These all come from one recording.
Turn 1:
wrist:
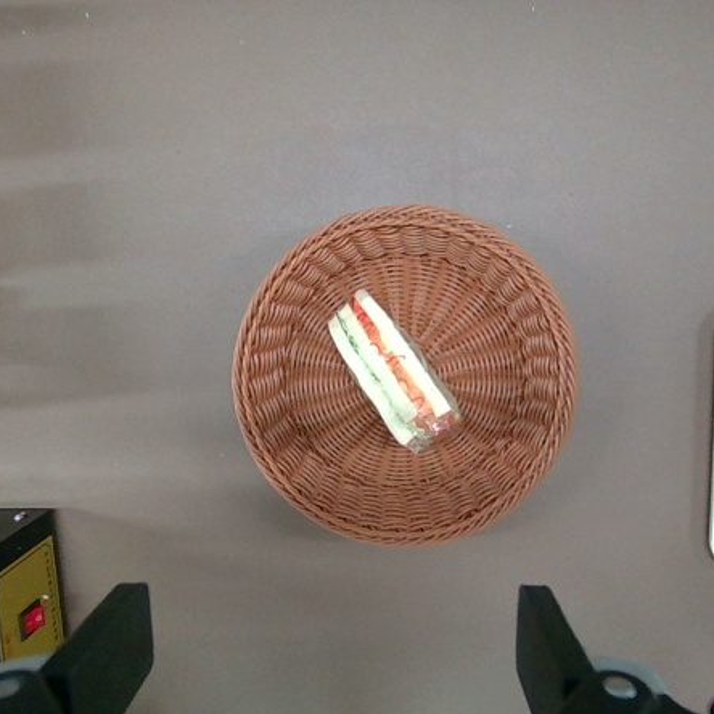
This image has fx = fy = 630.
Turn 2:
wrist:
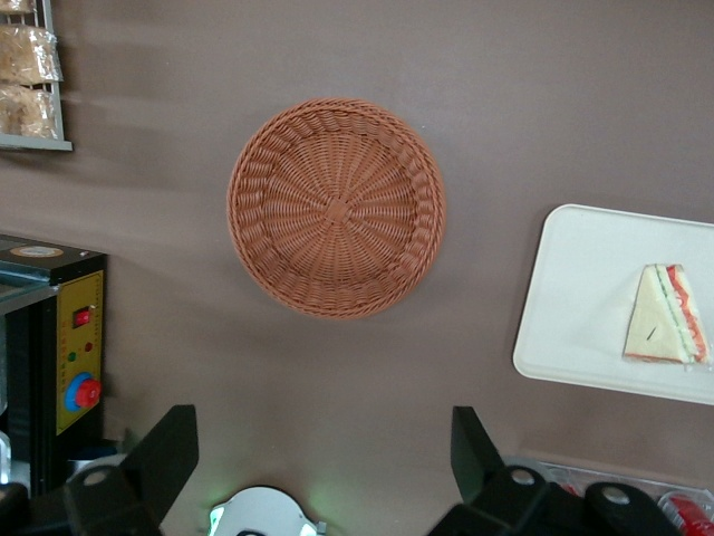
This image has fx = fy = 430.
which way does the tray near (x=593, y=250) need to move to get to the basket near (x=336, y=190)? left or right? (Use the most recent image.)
left
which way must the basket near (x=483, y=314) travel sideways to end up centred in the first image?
left
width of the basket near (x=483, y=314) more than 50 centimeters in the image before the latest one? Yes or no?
no
